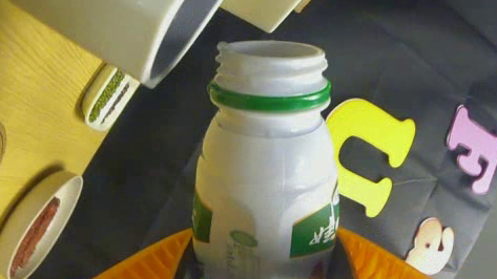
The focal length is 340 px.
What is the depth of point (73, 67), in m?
0.288
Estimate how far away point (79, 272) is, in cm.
62.9
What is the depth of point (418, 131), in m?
0.987
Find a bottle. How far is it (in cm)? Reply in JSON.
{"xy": [267, 200], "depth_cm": 9.6}
